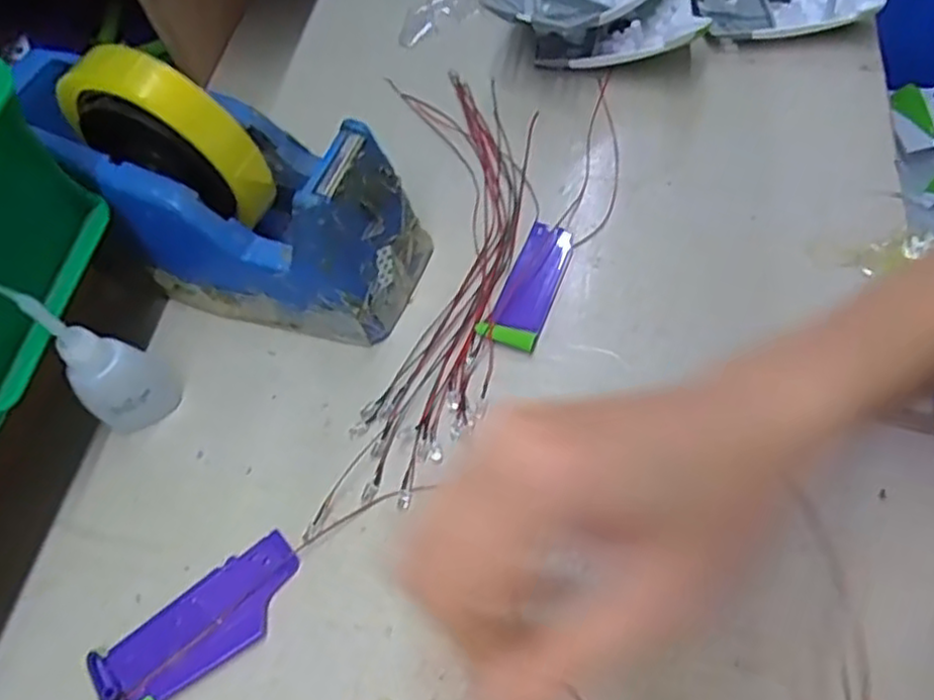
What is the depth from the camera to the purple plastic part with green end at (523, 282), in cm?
37.9
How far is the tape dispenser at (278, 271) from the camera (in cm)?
34.6
